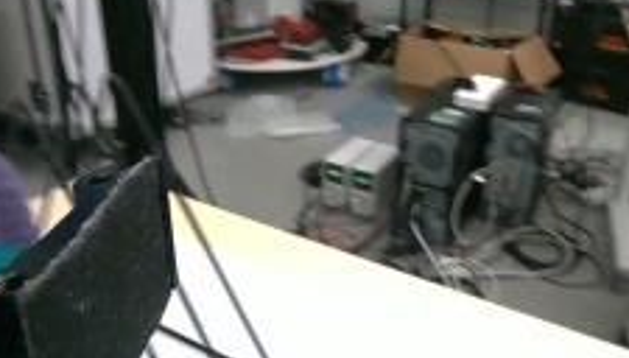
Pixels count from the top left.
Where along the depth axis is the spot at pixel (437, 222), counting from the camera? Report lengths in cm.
165.2 centimeters.
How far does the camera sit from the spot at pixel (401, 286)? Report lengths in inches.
I'd estimate 18.4 inches.
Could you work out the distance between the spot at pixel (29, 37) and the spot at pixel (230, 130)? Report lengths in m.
Roughly 0.808 meters.
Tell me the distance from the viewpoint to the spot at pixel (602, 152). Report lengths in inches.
Maybe 87.7 inches.
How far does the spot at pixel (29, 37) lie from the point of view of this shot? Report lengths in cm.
196.2 centimeters, roughly.
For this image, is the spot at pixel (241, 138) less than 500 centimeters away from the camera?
Yes
